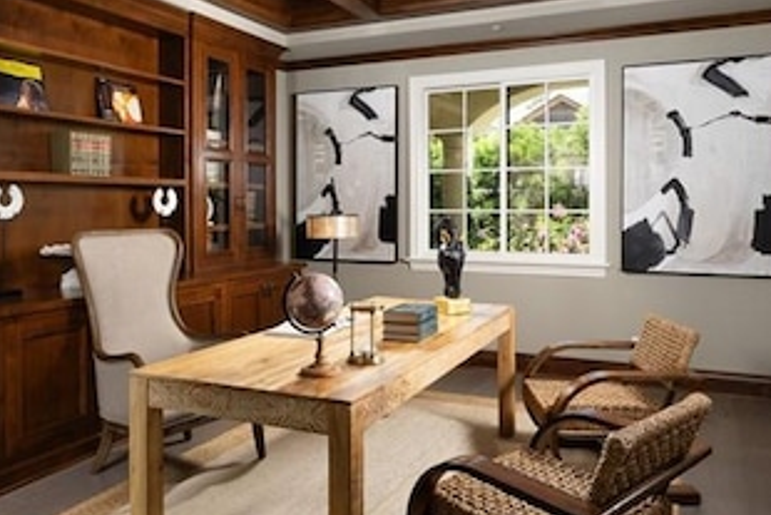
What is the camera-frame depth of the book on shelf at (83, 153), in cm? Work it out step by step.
Edges: (52, 153), (113, 153)
Physical span across the line of sight ≈ 34.7 cm
Span in the image = 113 - 52 = 61 px
Focal length ≈ 670 px
Depth = focal length × physical span / span in the image = 670 × 34.7 / 61 = 381.1 cm
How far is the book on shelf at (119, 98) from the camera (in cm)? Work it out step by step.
Edges: (95, 103), (142, 103)
Physical span across the line of sight ≈ 28.3 cm
Span in the image = 142 - 95 = 47 px
Depth = focal length × physical span / span in the image = 670 × 28.3 / 47 = 403.4 cm
